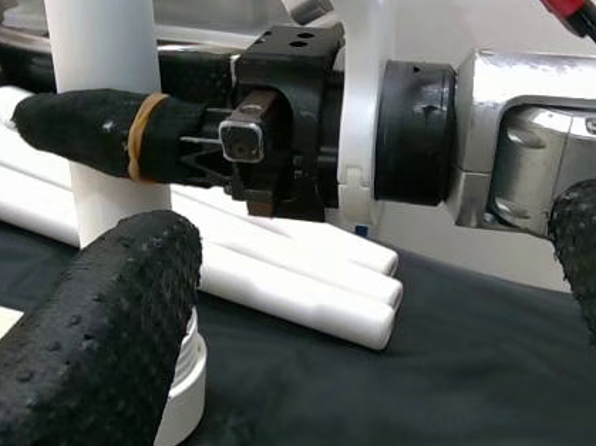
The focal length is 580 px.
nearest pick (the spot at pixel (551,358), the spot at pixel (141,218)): the spot at pixel (141,218)
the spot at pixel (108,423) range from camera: 6.8 centimeters
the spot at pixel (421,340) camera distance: 35.6 centimeters
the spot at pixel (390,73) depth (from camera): 17.7 centimeters
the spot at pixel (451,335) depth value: 36.3 centimeters
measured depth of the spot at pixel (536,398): 32.3 centimeters
